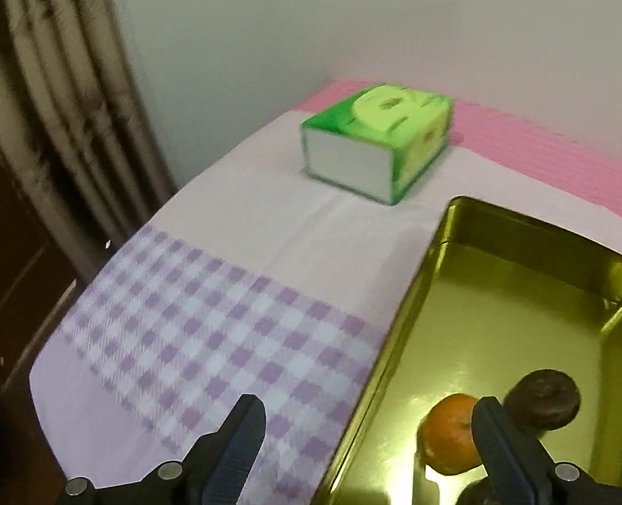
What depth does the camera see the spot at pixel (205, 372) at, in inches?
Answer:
8.4 inches or so.
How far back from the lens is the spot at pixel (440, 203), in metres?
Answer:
The spot at pixel (440, 203) sits about 0.294 metres away.
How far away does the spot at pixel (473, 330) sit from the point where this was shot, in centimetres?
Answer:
I'd estimate 20.7 centimetres.
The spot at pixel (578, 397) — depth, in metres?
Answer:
Depth: 0.137 metres.
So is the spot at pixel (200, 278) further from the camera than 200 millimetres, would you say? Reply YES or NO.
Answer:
YES
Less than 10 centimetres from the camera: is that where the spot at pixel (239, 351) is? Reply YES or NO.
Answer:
NO
